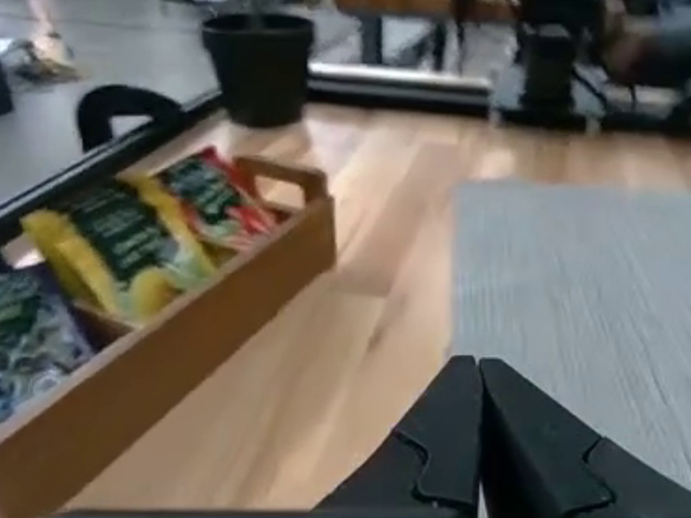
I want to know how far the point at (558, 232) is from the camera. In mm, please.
444
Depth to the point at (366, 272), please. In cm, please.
41.0
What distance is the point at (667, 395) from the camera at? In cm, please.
28.8
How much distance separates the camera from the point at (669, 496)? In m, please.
0.056
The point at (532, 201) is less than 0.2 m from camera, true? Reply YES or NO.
NO
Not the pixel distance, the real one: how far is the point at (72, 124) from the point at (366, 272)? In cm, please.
341.6
